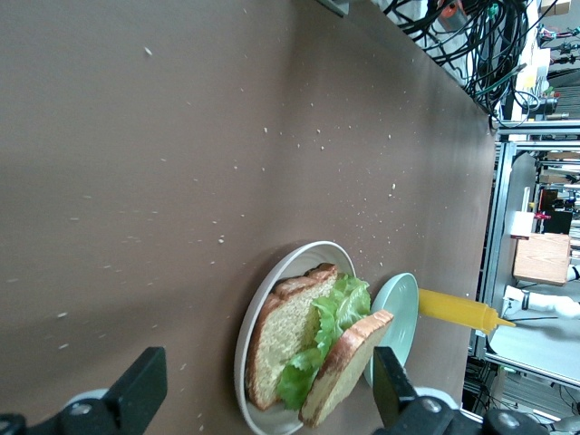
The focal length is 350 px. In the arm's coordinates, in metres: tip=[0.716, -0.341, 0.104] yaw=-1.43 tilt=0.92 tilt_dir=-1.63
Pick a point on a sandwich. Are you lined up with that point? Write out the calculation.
Sandwich: pixel (317, 333)
Where the gripper would land if lowered vertically: (139, 291)
Gap right in the picture ≈ 0.137 m
Gap up in the picture ≈ -0.083 m
Picture right, in the arm's axes = (cos(yaw), sin(yaw)) = (cos(-1.43), sin(-1.43)) = (0.140, -0.990)
Picture up, in the arm's axes = (-sin(yaw), cos(yaw)) = (0.990, 0.140)
Move = gap right × picture right + gap up × picture up = 0.137 × (0.140, -0.990) + (-0.083) × (0.990, 0.140) = (-0.063, -0.147) m
Goal = tip + move = (0.716, -0.341) + (-0.063, -0.147) = (0.653, -0.488) m
Length of the move = √((-0.063)² + (-0.147)²) = 0.160 m
Lined up (within 0.02 m)? 0.160 ≥ 0.02, so no
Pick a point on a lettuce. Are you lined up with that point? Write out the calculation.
Lettuce: pixel (341, 308)
Where the gripper would land if lowered vertically: (139, 291)
Gap right in the picture ≈ 0.203 m
Gap up in the picture ≈ -0.090 m
Picture right, in the arm's axes = (cos(yaw), sin(yaw)) = (cos(-1.43), sin(-1.43)) = (0.140, -0.990)
Picture up, in the arm's axes = (-sin(yaw), cos(yaw)) = (0.990, 0.140)
Move = gap right × picture right + gap up × picture up = 0.203 × (0.140, -0.990) + (-0.090) × (0.990, 0.140) = (-0.061, -0.214) m
Goal = tip + move = (0.716, -0.341) + (-0.061, -0.214) = (0.655, -0.555) m
Length of the move = √((-0.061)² + (-0.214)²) = 0.223 m
Lined up (within 0.02 m)? 0.223 ≥ 0.02, so no
